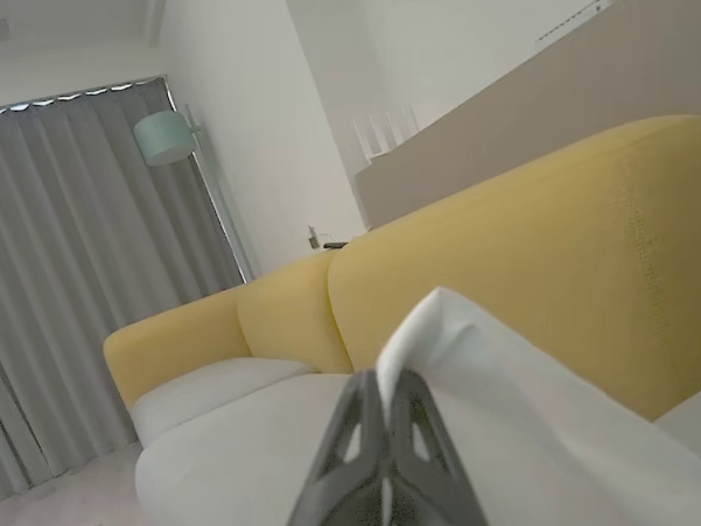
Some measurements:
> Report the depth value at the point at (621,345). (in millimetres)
Looking through the camera, the point at (621,345) is about 771 millimetres away.
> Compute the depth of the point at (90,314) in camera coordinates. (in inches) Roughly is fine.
From the lens, the point at (90,314) is about 133 inches away.
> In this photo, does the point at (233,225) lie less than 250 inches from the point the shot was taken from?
Yes.
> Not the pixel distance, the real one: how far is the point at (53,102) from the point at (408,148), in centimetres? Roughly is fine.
The 3D distance between the point at (53,102) and the point at (408,148) comes to 266 centimetres.
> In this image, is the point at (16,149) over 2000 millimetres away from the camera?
Yes.
